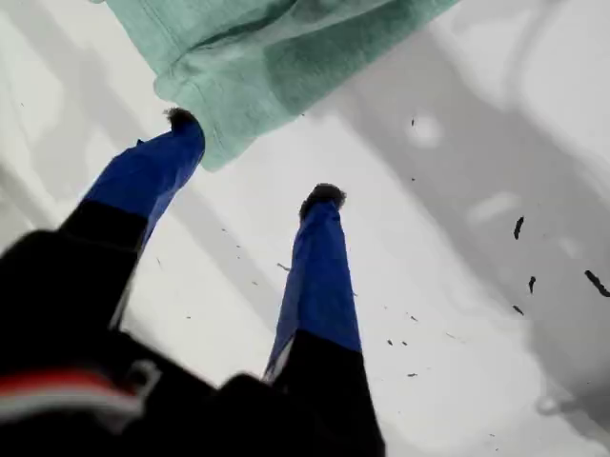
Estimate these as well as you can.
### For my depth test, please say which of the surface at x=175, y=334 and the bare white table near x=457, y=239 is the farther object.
My answer is the surface at x=175, y=334.

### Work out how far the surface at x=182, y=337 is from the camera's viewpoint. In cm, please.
About 38.6 cm.

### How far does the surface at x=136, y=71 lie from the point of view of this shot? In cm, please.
Roughly 25.2 cm from the viewpoint.

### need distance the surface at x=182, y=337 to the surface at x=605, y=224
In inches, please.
Looks like 12.2 in.

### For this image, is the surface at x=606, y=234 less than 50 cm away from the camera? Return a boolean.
True

